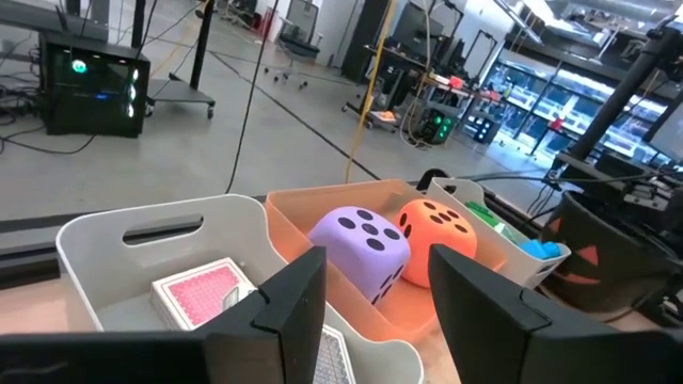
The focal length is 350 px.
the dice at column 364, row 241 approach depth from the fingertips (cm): 17
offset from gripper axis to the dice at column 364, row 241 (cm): right 1 and down 8
